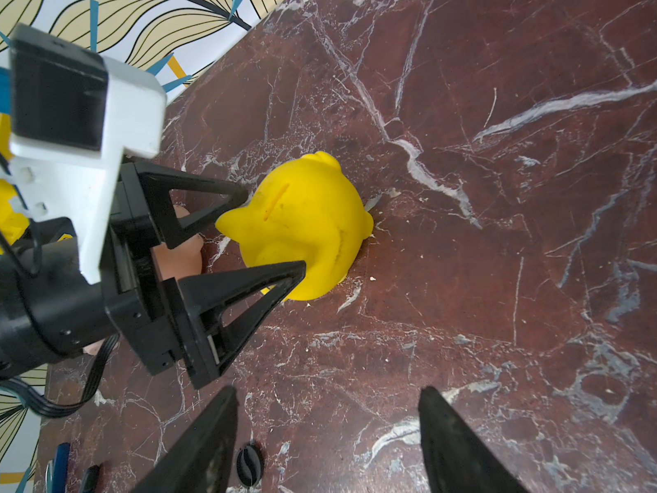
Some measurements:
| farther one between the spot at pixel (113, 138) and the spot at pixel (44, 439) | spot at pixel (44, 439) |
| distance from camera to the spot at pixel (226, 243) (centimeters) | 37.3 |
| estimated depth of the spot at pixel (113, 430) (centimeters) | 42.4 |
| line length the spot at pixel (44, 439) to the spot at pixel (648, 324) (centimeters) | 87.7 |
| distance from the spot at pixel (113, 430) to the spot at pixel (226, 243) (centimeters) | 33.4 |
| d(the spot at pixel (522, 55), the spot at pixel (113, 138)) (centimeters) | 30.2 |
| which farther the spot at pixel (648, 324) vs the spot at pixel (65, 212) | spot at pixel (648, 324) |
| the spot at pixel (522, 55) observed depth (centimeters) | 23.5 |
